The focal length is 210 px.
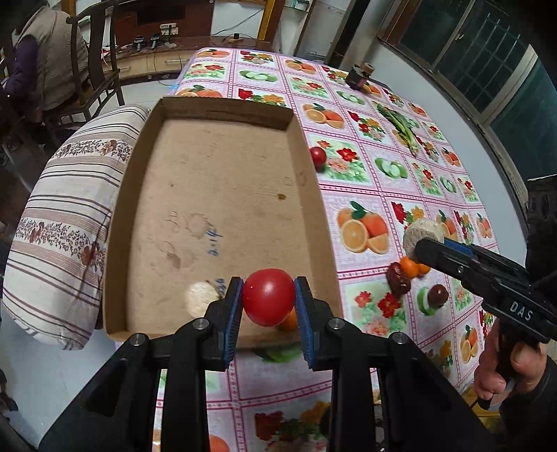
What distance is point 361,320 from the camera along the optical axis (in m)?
0.220

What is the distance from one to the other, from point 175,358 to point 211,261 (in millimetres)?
147

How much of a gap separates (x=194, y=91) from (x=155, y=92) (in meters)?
1.654

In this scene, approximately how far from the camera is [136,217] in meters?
0.198

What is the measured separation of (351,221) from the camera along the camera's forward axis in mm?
275

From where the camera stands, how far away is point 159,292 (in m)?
0.176

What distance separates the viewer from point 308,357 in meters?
0.071

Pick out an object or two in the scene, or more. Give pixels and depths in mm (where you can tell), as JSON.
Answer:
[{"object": "cardboard tray", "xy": [216, 194], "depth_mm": 235}, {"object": "red tomato", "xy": [268, 296], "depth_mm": 105}, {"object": "striped cushion", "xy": [59, 229]}]

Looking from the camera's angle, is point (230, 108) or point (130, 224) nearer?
point (130, 224)

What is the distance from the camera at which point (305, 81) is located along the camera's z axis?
43.9 cm

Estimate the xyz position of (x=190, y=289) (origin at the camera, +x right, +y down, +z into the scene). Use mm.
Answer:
(-65, 51, 165)

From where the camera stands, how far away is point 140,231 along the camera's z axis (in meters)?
0.194

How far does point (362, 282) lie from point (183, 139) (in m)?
0.299

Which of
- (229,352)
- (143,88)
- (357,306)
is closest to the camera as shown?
(229,352)

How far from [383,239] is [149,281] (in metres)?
0.296

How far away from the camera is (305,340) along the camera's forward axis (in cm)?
7.9

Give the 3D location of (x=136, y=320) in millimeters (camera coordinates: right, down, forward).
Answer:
(-123, 86, 159)

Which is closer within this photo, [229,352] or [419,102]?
[229,352]
